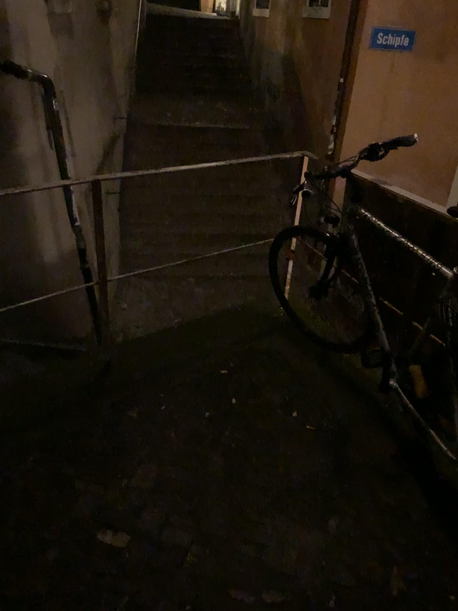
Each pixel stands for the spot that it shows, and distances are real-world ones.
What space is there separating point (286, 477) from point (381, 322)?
705 mm

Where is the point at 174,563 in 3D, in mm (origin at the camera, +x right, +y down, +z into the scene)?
(-164, 803, 1543)

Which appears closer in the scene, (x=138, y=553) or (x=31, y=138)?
(x=138, y=553)

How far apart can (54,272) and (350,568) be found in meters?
3.08

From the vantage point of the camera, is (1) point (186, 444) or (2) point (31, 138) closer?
(1) point (186, 444)

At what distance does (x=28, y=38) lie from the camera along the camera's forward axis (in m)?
3.36

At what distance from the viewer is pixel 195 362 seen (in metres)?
2.50

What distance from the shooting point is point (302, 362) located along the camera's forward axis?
8.41 ft

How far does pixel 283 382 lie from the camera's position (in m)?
2.40

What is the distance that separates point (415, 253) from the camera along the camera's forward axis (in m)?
1.70

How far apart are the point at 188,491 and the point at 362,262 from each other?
4.03ft

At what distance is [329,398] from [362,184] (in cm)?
97

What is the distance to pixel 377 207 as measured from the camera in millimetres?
2166

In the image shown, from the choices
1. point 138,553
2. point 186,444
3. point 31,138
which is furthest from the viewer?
point 31,138

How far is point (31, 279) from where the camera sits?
12.1ft

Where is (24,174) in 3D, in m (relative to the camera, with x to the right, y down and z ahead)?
(-1.35, -0.82, 3.36)

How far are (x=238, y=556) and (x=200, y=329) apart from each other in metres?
1.38

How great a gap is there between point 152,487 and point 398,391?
0.95m

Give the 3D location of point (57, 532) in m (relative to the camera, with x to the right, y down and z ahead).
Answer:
(-0.54, 0.74, 1.61)

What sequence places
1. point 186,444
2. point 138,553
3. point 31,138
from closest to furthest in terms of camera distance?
point 138,553 → point 186,444 → point 31,138

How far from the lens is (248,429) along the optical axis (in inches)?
82.4

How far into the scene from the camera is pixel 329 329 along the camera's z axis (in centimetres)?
264
